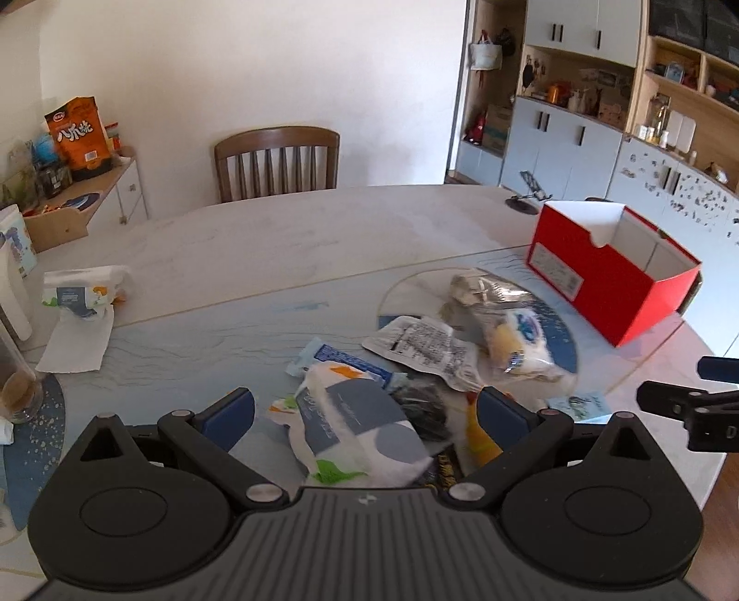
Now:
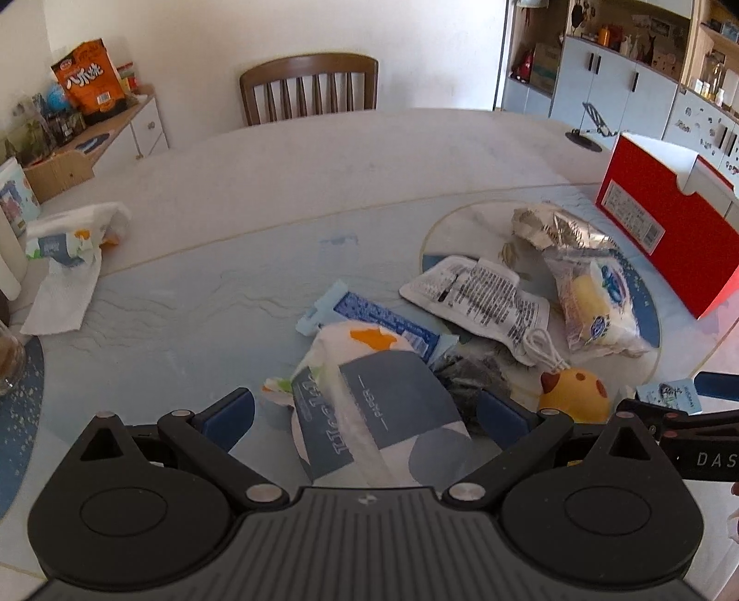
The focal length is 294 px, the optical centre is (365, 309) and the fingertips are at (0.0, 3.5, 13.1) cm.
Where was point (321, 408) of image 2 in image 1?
[317, 412]
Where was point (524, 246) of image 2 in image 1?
[458, 304]
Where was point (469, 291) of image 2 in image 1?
[413, 341]
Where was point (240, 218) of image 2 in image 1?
[231, 286]
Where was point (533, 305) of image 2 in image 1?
[464, 349]
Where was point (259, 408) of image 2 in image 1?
[261, 427]
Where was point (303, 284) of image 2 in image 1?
[287, 340]
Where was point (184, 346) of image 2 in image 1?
[192, 384]
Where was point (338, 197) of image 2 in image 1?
[309, 270]
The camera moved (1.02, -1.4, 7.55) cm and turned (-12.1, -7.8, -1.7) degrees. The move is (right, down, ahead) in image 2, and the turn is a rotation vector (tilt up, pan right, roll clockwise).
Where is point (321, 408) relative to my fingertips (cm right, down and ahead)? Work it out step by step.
In image 1: (317, 412)
Lens distortion: small
With the camera's turn undone = (317, 412) rotated by (12.1, 7.8, 1.7) degrees = (357, 344)
Disparity in y = 344 − 408 = -64 px
Pixels from centre = 344 − 309 = 35 px
Depth = (focal length × move down − pixels from centre × move ahead) / disparity = (294 × (-1.4) − 35 × 7.55) / (-64) = (-411.6 − 264.25) / (-64) = -675.85 / (-64) = 10.6 cm
Right of the camera ≈ -1.7 cm
Down from the camera ≈ 3.7 cm
From the fingertips = (right, down, depth) − fingertips = (-1.7, 3.7, 10.6) − (0.0, 3.5, 13.1) = (-1.7, 0.2, -2.5) cm
Would the fingertips close on that exact spot? yes
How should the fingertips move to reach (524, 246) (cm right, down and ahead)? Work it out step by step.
In image 1: (458, 304)
Lens distortion: too large to triangulate
Depth ≈ 25.3 cm
Right of the camera ≈ 15.5 cm
Down from the camera ≈ -6.2 cm
From the fingertips = (right, down, depth) − fingertips = (15.5, -6.2, 25.3) − (0.0, 3.5, 13.1) = (15.5, -9.7, 12.2) cm
Would the fingertips close on that exact spot? no
